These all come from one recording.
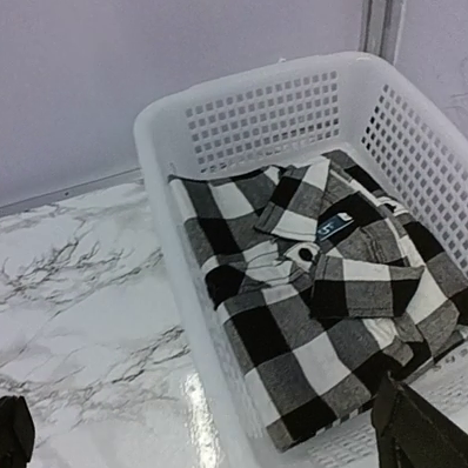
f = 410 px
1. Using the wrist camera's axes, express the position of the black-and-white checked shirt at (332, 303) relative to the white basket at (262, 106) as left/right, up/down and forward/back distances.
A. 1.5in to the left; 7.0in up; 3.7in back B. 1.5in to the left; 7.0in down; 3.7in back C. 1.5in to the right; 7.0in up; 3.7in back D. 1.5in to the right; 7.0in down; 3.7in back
D. 1.5in to the right; 7.0in down; 3.7in back
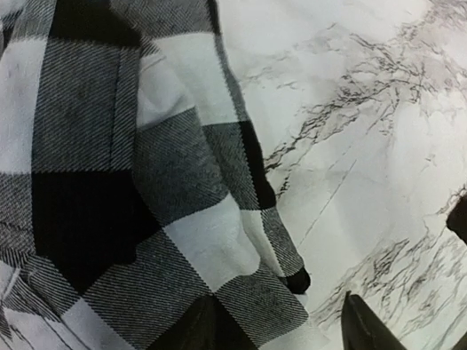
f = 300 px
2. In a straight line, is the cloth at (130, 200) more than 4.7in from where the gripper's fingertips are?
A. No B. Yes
A. No
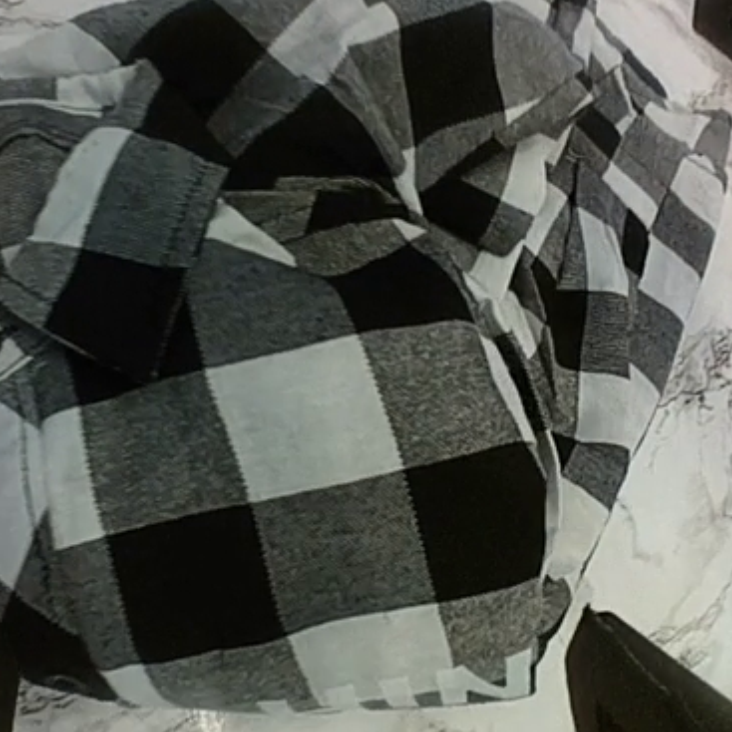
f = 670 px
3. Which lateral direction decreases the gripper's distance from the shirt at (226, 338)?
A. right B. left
B. left
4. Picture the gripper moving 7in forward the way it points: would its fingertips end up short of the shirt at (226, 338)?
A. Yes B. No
B. No
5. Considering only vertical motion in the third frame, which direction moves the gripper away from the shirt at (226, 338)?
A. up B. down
B. down
